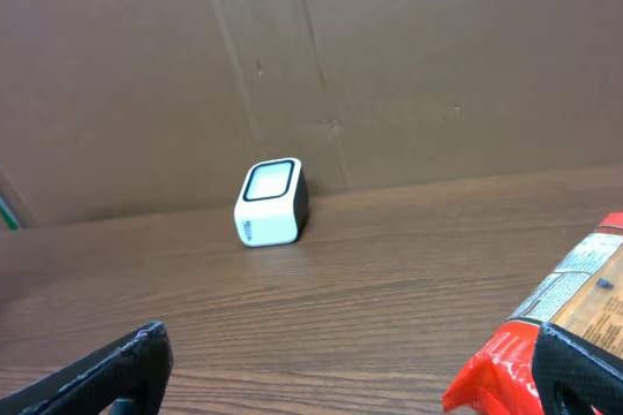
How far do I need to slide sideways to line up with the packet at pixel x=610, y=293?
A. right by 184 millimetres
B. left by 184 millimetres
-> A.
How far do I need to slide sideways to line up with the white barcode scanner?
A. right by 109 millimetres
B. left by 109 millimetres
-> B.
Report the distance the white barcode scanner lies ahead of the fingertips along the gripper's heading.
A. 399 millimetres
B. 174 millimetres
C. 115 millimetres
D. 264 millimetres
-> A.
